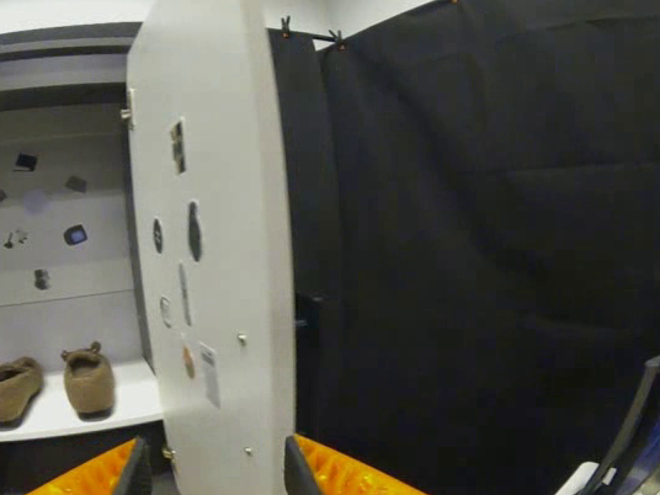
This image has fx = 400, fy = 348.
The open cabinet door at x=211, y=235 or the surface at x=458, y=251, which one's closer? open cabinet door at x=211, y=235
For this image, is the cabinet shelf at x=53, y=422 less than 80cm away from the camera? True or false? true
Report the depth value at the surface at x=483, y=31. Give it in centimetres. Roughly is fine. 81
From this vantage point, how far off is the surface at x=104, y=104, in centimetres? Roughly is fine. 67
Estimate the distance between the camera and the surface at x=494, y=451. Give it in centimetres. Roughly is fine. 89
